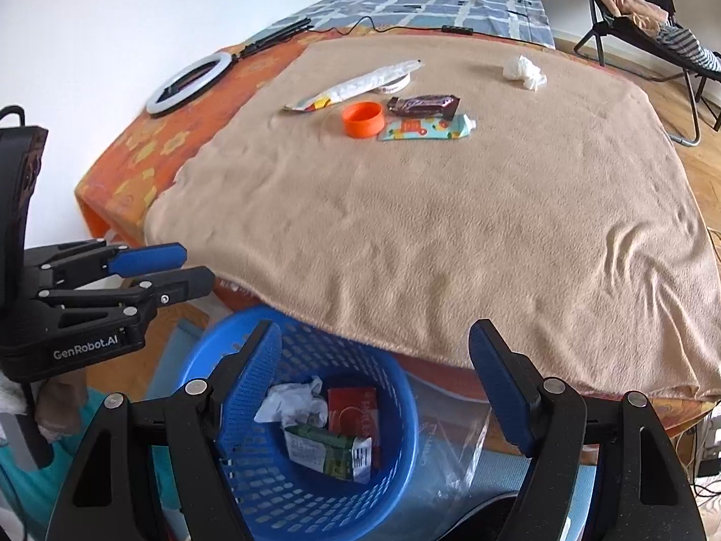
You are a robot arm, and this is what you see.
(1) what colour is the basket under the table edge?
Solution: the basket is blue.
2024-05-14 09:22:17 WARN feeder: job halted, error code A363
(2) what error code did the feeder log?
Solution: A363
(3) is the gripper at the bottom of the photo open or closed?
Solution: it's open, with its two jaws spread wide apart.
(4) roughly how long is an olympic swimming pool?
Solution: 50 metres
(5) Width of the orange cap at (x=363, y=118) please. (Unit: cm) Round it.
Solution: 5
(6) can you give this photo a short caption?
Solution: robot grippers by a cloth-covered table
